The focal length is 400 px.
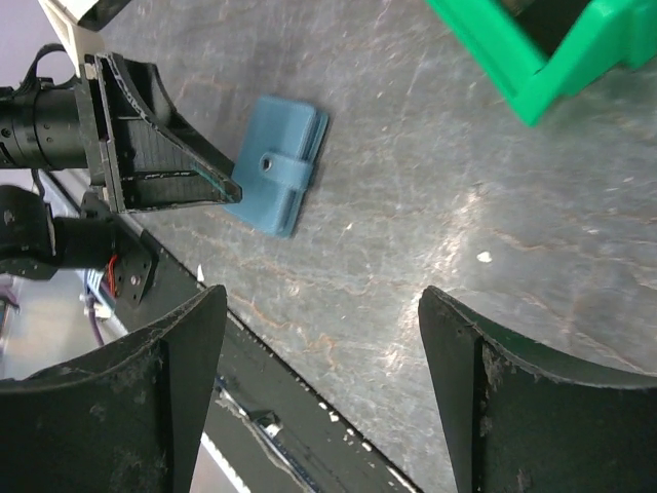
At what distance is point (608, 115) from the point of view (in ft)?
0.67

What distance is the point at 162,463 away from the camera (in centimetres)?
9.2

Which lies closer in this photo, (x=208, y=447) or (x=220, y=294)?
(x=220, y=294)

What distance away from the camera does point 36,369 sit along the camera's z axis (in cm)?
63.5

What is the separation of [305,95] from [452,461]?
0.29 metres

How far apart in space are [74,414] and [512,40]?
0.733ft

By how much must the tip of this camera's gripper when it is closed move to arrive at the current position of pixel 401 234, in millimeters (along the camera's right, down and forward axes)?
(53, -27, 122)

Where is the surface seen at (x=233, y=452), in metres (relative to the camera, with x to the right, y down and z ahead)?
(-0.083, 0.181, 0.354)

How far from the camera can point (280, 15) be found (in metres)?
0.35

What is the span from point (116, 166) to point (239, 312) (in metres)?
0.16

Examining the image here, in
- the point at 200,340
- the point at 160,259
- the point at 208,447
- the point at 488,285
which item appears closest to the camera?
the point at 200,340

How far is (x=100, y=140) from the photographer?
0.848 feet

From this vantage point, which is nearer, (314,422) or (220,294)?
(220,294)

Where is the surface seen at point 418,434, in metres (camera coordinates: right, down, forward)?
(0.059, 0.121, 0.259)

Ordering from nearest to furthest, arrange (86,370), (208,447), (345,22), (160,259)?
(86,370), (345,22), (208,447), (160,259)

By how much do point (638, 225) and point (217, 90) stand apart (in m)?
0.36

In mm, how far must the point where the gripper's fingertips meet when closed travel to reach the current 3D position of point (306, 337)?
177

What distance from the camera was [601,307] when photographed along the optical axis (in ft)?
0.67

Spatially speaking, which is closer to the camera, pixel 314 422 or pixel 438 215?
pixel 438 215

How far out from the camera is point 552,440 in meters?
0.06

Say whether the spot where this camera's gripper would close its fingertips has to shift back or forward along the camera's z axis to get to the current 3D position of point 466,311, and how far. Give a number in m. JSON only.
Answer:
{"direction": "back", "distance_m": 0.035}

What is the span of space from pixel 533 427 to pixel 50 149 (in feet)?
1.06

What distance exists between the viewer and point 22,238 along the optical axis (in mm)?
380

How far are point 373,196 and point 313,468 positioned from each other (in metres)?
0.21

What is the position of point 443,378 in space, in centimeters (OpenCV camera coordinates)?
(3.5, 3.9, 12.0)

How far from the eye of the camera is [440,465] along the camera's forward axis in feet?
0.82

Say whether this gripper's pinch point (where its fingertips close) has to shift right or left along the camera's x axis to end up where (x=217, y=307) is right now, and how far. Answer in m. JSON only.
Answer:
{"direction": "left", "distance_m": 0.035}
